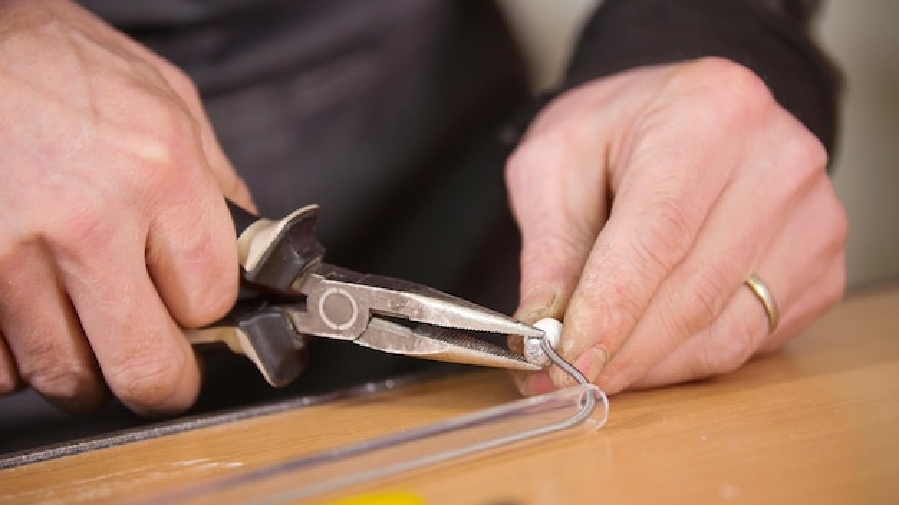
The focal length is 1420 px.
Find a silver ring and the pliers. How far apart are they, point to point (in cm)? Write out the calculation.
Silver ring: at (764, 300), depth ≈ 43.3 cm
Pliers: at (345, 306), depth ≈ 41.0 cm
Difference in the image plane ≈ 12.6 cm
Depth difference = 43.3 − 41.0 = 2.3 cm
Distance = √(difference in the image plane² + depth difference²) = √(12.6² + 2.3²) = 12.8 cm
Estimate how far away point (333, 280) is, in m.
0.411
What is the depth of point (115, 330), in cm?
41.9
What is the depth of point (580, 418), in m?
0.375
